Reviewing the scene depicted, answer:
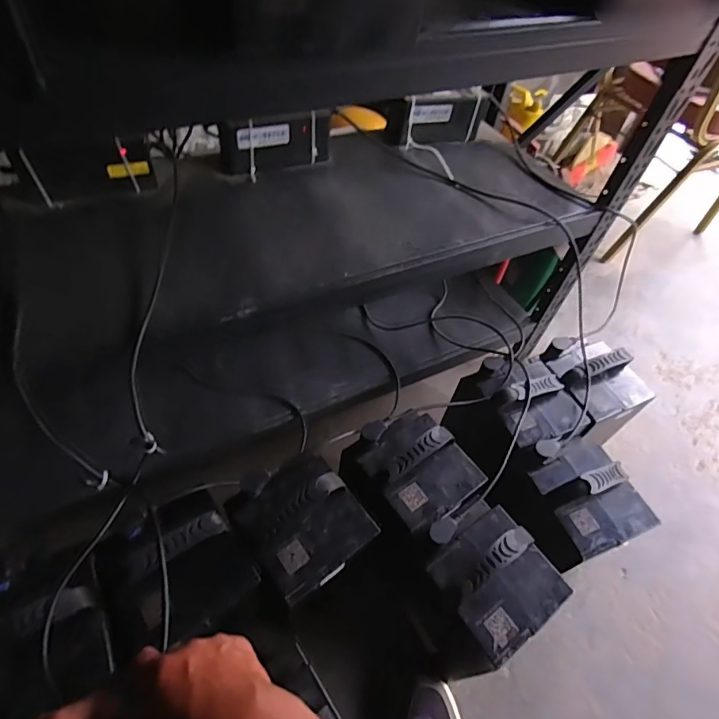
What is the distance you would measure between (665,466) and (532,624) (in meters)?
0.644

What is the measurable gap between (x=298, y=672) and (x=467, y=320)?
714 millimetres

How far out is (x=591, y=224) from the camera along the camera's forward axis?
80.2 cm

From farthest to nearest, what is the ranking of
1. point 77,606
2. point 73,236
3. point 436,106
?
point 436,106, point 73,236, point 77,606

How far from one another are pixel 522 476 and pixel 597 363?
281 millimetres

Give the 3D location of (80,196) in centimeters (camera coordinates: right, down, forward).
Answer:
(-41.3, -24.1, 66.7)

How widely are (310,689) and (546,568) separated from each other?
339 mm

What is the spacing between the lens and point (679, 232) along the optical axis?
1.511 metres

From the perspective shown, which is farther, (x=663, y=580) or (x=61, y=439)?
(x=663, y=580)

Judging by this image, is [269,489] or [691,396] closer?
[269,489]

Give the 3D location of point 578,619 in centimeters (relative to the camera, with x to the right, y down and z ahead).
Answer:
(39.8, 47.2, 81.9)

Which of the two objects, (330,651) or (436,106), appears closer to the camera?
(330,651)

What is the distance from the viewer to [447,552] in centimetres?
61.5

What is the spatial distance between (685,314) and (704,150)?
1.495 feet

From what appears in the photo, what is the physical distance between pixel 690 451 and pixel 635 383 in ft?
1.195

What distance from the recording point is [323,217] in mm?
700

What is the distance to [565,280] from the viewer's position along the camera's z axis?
94.0 centimetres

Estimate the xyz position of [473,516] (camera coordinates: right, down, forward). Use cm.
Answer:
(16.6, 22.9, 65.9)

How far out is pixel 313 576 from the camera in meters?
0.587

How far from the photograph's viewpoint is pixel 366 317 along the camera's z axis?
977 millimetres

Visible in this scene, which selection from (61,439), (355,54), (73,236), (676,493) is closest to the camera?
(355,54)

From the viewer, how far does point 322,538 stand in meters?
0.613

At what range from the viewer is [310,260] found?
0.633 metres
